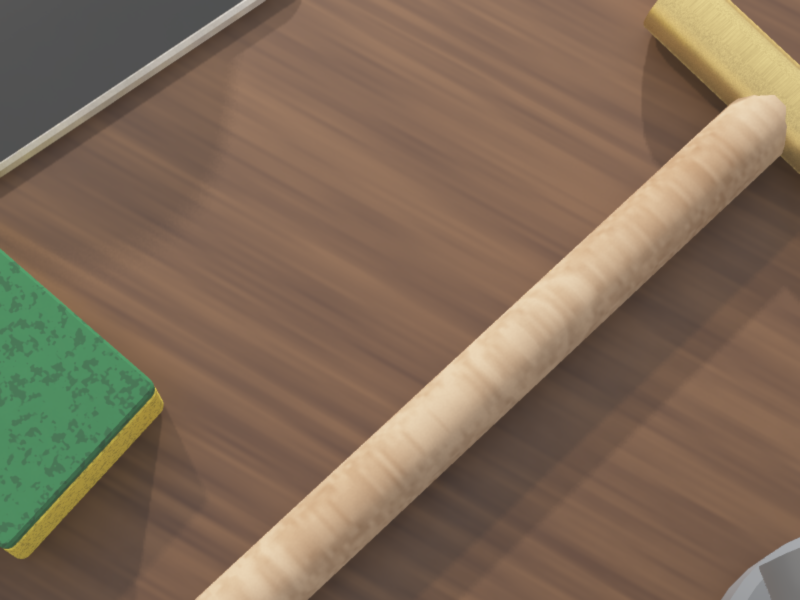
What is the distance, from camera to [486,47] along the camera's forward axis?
2.173 ft

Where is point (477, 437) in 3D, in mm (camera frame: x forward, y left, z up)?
(609, -26, -45)

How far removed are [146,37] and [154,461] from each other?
15.1cm

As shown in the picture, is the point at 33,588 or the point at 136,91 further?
the point at 136,91

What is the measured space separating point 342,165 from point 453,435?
4.35 inches

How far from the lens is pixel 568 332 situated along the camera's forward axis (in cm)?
61.1

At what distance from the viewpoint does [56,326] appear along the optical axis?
601mm

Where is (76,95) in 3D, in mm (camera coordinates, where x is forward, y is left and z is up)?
(647, 114, 72)

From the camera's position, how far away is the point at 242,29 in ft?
2.176

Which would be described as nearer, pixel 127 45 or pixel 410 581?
pixel 410 581

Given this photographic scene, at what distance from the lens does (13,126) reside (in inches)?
25.35

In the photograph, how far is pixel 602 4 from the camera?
0.667 m

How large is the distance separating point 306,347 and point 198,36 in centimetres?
11.9

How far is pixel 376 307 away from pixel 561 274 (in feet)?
0.217

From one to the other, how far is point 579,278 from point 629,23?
0.357ft

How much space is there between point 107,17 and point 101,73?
0.021 meters

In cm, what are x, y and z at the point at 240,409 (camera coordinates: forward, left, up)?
(62.6, 5.4, -3.7)

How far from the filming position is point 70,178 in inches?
25.50

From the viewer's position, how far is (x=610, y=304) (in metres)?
0.617

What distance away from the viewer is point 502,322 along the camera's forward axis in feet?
2.014
